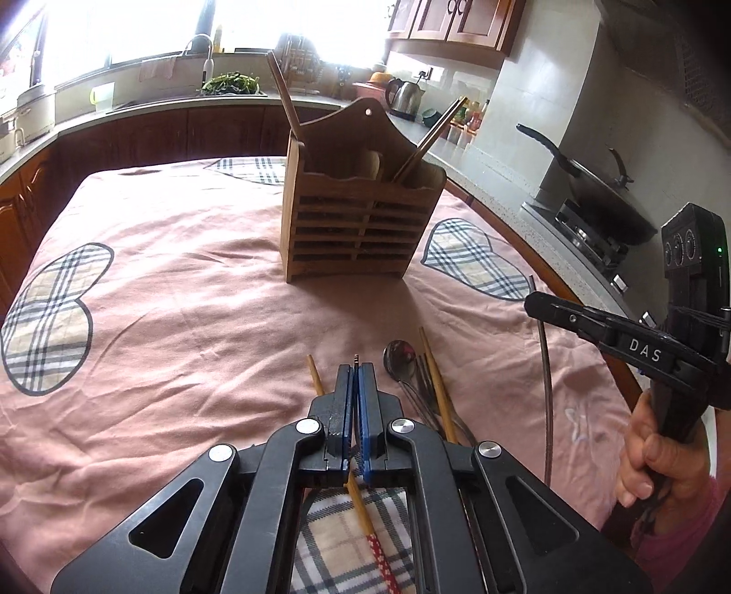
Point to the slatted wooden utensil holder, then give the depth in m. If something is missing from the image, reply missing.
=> <361, 220>, 0.256m
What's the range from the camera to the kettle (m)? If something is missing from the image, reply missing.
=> 1.205m.
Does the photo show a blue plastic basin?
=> no
